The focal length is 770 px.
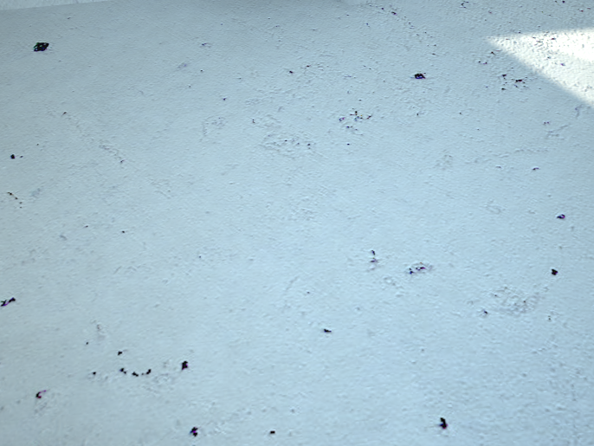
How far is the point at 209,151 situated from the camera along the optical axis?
1534 mm

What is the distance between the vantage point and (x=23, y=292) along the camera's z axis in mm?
1278

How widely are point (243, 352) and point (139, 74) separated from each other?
884 millimetres

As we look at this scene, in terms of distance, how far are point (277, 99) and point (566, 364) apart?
34.0 inches

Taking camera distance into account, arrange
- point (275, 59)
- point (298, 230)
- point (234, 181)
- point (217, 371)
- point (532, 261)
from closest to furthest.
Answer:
point (217, 371) → point (532, 261) → point (298, 230) → point (234, 181) → point (275, 59)

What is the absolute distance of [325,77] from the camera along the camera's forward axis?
67.2 inches

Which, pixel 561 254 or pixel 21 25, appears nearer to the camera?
pixel 561 254

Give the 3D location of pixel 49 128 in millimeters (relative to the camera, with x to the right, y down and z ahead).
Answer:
(-518, -197, 1646)

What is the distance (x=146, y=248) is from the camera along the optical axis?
133cm

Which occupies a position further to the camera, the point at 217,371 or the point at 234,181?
the point at 234,181

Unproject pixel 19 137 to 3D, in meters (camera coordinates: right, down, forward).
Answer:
(-0.58, -0.18, 1.63)

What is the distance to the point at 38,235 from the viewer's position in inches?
54.6

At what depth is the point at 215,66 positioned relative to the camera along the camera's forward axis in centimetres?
178

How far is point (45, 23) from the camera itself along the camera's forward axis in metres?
2.02

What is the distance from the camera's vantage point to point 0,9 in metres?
2.11

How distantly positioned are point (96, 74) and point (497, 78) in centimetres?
91

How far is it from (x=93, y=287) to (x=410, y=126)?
0.69 metres

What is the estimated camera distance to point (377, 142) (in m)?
1.51

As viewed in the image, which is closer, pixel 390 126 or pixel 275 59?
pixel 390 126

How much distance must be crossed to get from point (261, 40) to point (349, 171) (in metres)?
0.57

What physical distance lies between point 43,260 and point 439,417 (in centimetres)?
73

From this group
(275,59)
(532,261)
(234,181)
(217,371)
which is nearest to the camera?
(217,371)

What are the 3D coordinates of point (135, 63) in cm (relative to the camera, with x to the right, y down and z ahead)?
(-38, -37, 183)
